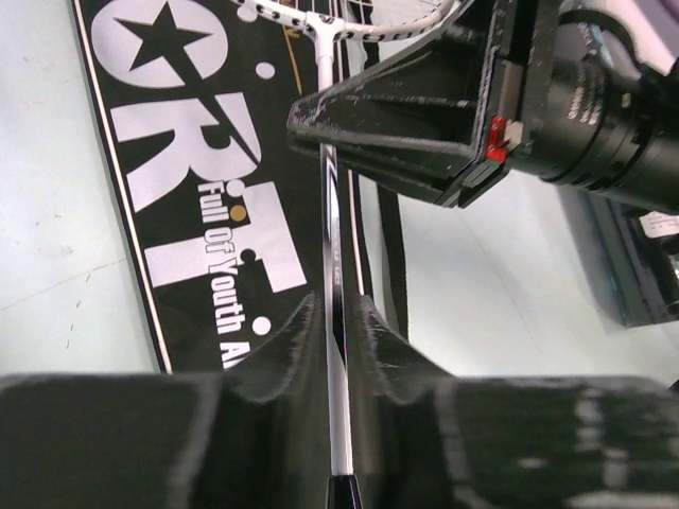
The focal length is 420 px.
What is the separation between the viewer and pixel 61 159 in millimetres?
303

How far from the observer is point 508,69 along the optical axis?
6.74 inches

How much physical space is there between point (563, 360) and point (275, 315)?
10.41 inches

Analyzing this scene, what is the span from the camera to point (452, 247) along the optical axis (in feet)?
1.22

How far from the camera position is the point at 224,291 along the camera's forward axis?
0.28 meters

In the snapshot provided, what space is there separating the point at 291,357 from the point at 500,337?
1.012ft

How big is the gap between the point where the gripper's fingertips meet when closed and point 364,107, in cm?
8.7

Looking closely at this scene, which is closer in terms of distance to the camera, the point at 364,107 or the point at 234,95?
the point at 364,107

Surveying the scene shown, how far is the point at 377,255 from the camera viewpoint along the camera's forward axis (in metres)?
0.34

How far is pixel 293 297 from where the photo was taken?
290 mm

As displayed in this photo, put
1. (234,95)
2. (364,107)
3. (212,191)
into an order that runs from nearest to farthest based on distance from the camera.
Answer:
1. (364,107)
2. (212,191)
3. (234,95)

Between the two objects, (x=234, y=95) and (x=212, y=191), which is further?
(x=234, y=95)

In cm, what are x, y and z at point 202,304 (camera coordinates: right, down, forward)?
(-9.4, 3.5, 27.7)

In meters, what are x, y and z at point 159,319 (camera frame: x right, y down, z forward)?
(-0.120, 0.044, 0.271)

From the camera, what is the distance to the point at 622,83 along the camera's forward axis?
0.18m

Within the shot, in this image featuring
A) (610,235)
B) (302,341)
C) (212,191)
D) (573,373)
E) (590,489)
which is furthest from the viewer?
(610,235)

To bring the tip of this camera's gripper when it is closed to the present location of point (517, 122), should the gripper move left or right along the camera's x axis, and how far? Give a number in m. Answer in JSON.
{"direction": "right", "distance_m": 0.071}

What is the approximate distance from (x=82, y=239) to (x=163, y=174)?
73mm

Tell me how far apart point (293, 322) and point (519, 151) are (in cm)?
11.4

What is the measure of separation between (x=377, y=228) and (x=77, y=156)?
0.24 m

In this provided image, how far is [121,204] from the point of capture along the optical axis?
0.958 feet

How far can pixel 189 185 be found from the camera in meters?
0.30

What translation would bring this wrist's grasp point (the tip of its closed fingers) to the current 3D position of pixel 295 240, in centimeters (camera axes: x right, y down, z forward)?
(-3.2, -2.7, 15.6)

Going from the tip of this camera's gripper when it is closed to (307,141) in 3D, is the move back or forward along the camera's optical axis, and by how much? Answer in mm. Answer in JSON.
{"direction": "forward", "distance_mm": 35}

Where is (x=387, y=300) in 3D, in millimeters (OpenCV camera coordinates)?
(37, 38, 334)

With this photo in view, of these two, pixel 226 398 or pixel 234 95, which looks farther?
pixel 234 95

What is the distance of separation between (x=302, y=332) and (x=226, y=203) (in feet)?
0.71
